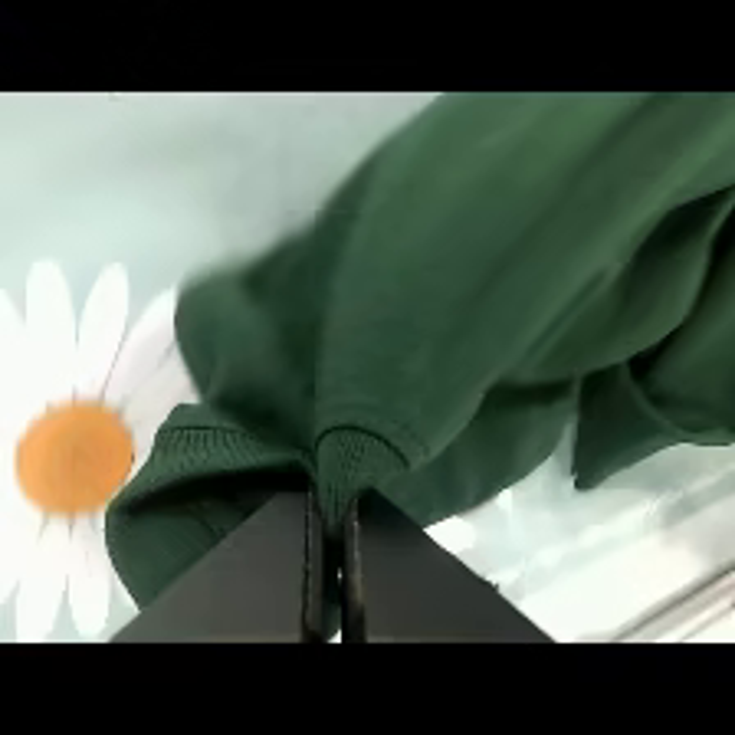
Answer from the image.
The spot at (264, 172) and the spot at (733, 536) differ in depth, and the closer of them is the spot at (264, 172).
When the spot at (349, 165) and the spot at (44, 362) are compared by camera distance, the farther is the spot at (349, 165).
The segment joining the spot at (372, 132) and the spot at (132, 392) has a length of 5.0 inches.
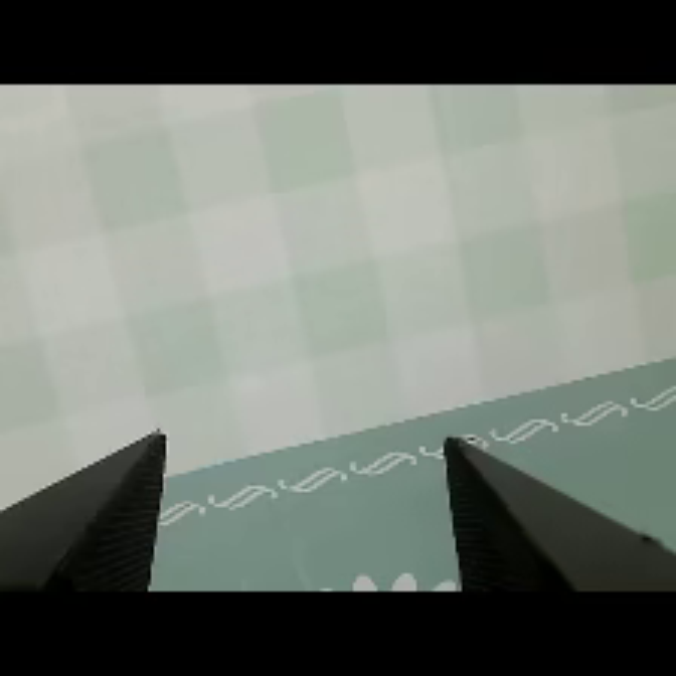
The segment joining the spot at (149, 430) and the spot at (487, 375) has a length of 6.2 inches.
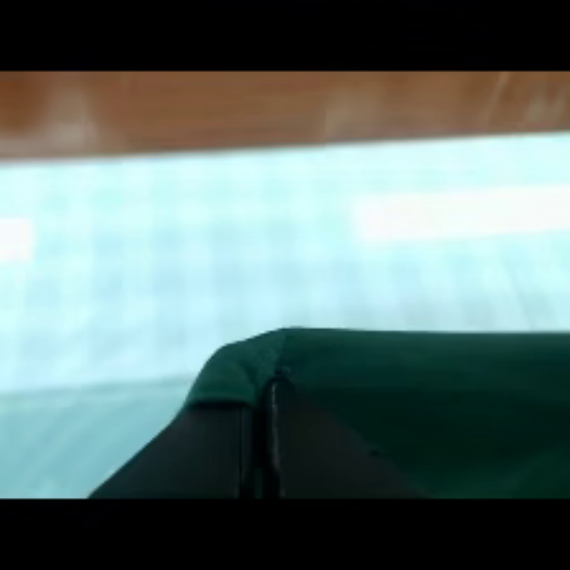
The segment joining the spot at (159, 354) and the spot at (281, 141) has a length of 15.1 inches.
